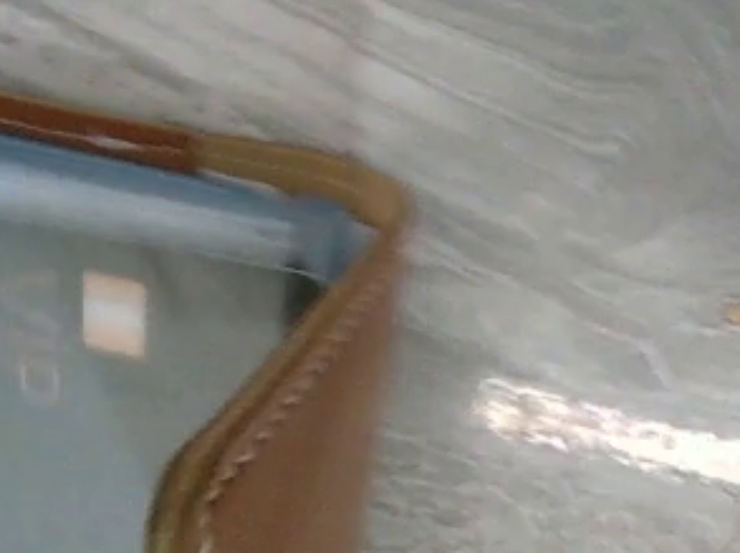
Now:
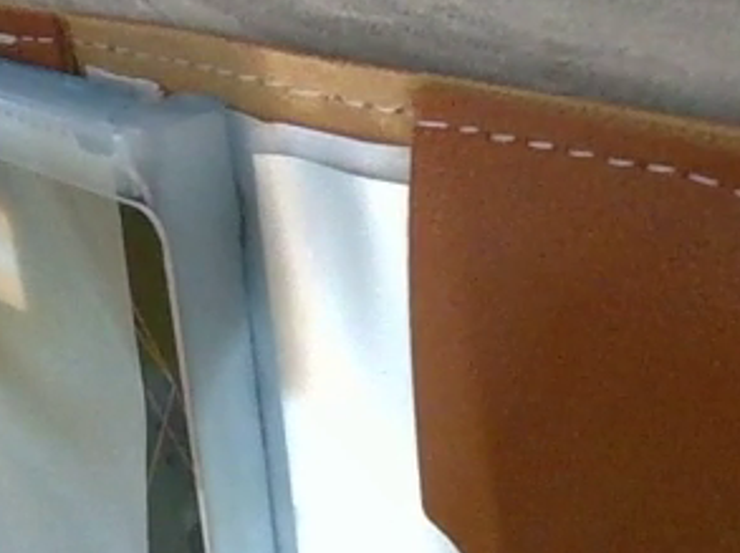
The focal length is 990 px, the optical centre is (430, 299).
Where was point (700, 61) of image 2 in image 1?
out of view
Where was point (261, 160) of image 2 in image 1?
moved
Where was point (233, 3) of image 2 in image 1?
out of view
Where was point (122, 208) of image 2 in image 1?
moved
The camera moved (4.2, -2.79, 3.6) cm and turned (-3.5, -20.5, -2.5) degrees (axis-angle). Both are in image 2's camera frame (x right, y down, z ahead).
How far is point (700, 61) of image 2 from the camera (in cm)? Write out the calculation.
Match in image 1: out of view, so can't triangulate
Estimated depth ≈ 6.7 cm
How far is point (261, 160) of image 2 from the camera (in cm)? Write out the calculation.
Match in image 1: it moved, so can't triangulate
Estimated depth ≈ 9.0 cm
